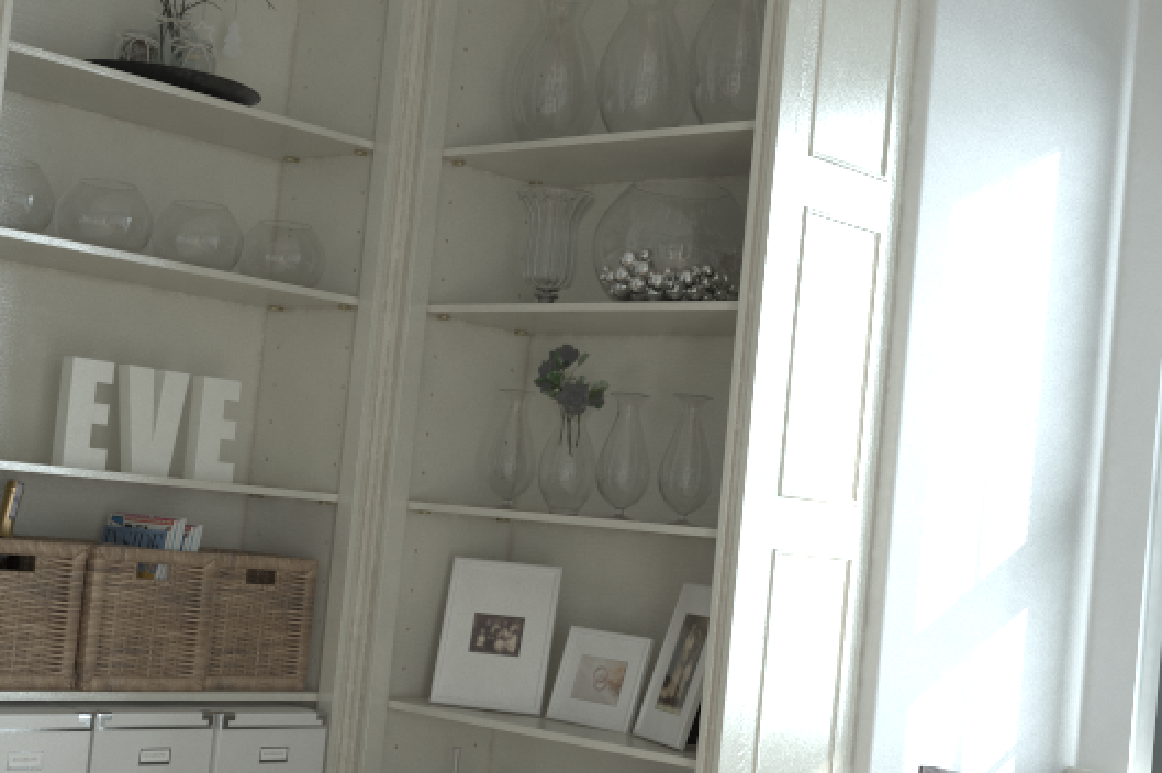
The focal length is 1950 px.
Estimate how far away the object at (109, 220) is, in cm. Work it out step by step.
Edges: (57, 204), (153, 221)
Real span: about 18.5 cm
Span in pixels = sqrt((153 - 57)^2 + (221 - 204)^2) = 97 px
Distance = focal length * real span / span in pixels = 1950 * 18.5 / 97 = 371.9 cm
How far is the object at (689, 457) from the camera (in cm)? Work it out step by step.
Edges: (684, 394), (684, 521)
Real span: about 24.4 cm
Span in pixels = 521 - 394 = 127 px
Distance = focal length * real span / span in pixels = 1950 * 24.4 / 127 = 374.6 cm
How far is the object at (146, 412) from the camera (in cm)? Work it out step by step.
Edges: (57, 409), (237, 431)
Real span: about 35.4 cm
Span in pixels = sqrt((237 - 57)^2 + (431 - 409)^2) = 181 px
Distance = focal length * real span / span in pixels = 1950 * 35.4 / 181 = 381.4 cm
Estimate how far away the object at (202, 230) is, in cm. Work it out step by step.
Edges: (155, 225), (242, 240)
Real span: about 17.6 cm
Span in pixels = sqrt((242 - 155)^2 + (240 - 225)^2) = 88 px
Distance = focal length * real span / span in pixels = 1950 * 17.6 / 88 = 390.0 cm
